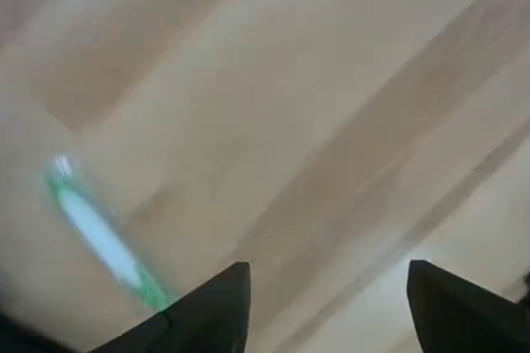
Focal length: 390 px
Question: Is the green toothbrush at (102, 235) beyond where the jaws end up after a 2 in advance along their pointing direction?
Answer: Yes.

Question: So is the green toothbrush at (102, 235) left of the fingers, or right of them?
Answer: Left.

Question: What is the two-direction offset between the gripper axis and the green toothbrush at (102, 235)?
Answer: Left 4.4 in, then down 1.1 in.

